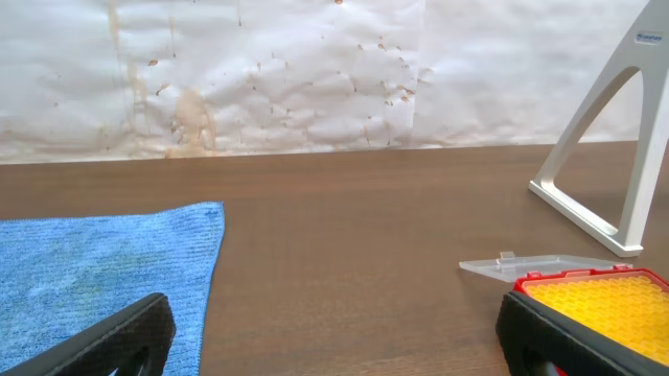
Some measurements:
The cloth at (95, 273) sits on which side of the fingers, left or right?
Left
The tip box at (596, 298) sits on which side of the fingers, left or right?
Right
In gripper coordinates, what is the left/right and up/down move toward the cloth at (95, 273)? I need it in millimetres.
Left 247 millimetres / down 153 millimetres
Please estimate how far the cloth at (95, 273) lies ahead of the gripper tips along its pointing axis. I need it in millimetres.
About 179 millimetres
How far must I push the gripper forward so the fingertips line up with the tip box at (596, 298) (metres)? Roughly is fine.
About 0.13 metres
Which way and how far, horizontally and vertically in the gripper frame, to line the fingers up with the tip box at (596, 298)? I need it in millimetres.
Right 193 millimetres / down 111 millimetres
